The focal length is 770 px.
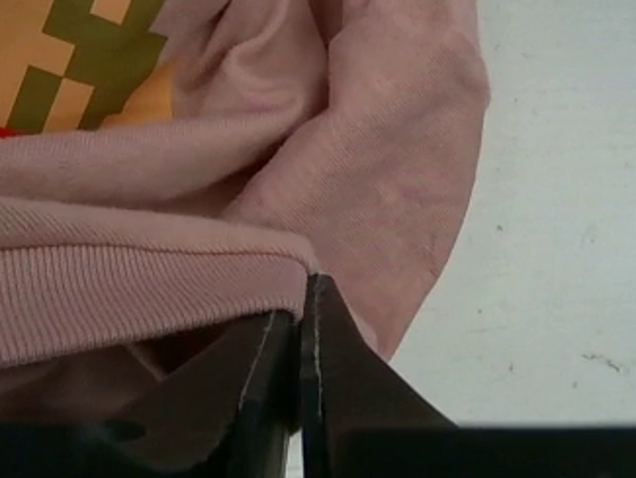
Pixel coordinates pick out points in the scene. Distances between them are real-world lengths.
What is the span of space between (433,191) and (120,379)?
8.3cm

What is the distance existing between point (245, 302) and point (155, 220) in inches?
1.12

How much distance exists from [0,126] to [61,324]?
5.0 centimetres

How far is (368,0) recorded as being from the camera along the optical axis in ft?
0.583

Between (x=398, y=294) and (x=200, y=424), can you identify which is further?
(x=398, y=294)

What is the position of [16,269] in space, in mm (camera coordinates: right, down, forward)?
(-52, 5, 132)

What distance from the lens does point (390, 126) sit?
0.564 ft

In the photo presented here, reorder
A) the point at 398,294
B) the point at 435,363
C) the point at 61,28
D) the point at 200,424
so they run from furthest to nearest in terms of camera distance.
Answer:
1. the point at 435,363
2. the point at 398,294
3. the point at 61,28
4. the point at 200,424

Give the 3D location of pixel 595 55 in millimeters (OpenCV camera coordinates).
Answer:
(96, -63, 260)

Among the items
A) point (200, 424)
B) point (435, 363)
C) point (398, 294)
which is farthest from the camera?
point (435, 363)

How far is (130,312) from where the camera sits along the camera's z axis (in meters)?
0.133

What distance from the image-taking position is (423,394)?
0.089 m

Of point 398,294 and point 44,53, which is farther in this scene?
point 398,294

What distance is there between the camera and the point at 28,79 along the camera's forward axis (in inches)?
6.10

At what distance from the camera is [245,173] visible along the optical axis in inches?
7.01

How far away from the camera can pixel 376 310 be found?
0.181 metres

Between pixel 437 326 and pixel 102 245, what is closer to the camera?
pixel 102 245

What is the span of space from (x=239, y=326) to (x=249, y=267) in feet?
0.093

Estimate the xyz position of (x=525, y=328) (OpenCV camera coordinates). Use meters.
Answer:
(0.066, 0.028, 0.244)

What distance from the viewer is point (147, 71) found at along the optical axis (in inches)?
6.73

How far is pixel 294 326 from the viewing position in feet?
0.425

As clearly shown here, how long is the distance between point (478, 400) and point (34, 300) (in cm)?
14.9

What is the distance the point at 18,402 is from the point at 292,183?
3.01 inches
